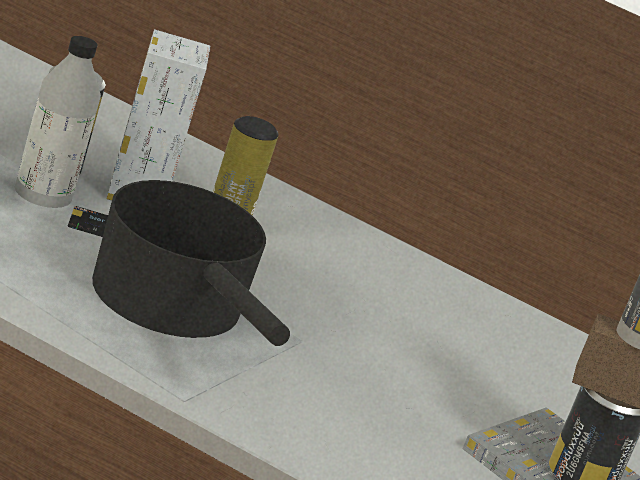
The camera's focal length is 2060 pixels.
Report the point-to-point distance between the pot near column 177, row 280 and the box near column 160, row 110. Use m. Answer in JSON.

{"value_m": 0.3}

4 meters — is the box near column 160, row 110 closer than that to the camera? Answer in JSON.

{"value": true}

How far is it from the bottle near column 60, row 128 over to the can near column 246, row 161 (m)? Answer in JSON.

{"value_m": 0.2}

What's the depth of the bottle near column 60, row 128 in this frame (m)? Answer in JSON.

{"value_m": 2.3}

